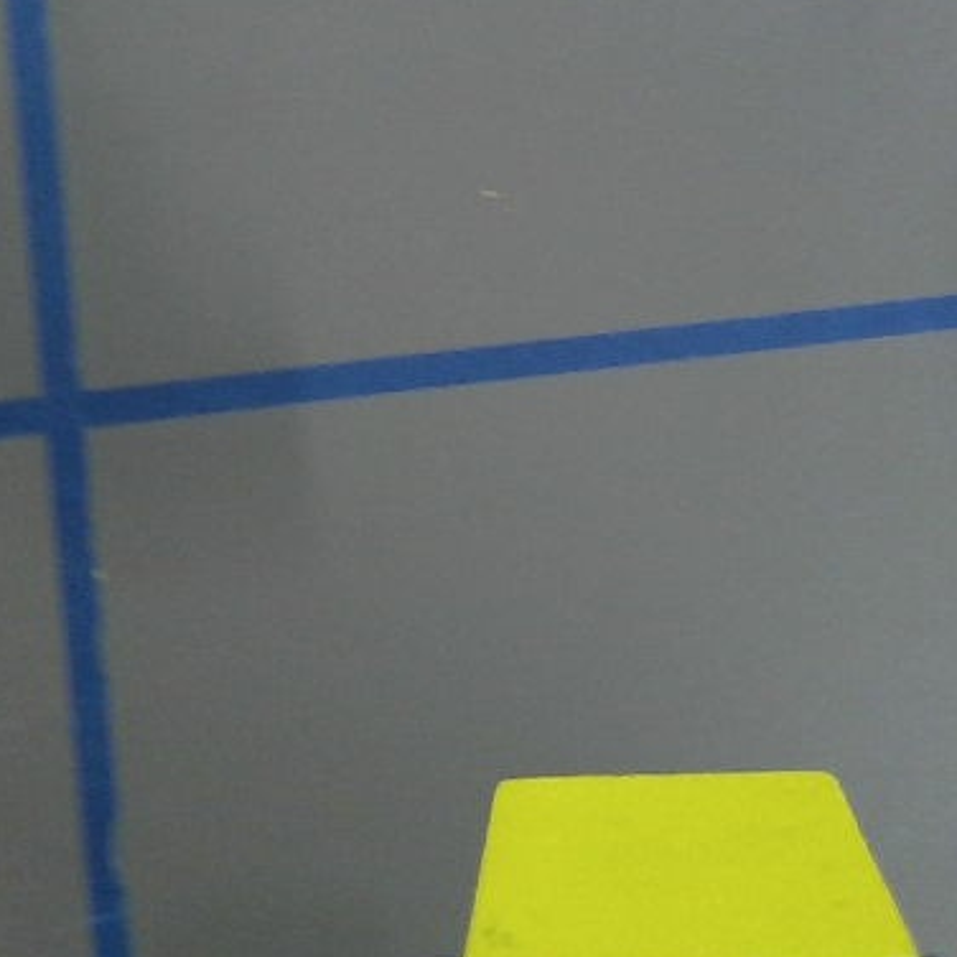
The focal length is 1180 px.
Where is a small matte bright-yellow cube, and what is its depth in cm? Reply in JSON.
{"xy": [675, 876], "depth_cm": 14.2}
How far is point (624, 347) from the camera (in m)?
0.329
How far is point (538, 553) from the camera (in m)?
0.327
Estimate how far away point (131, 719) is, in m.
0.314
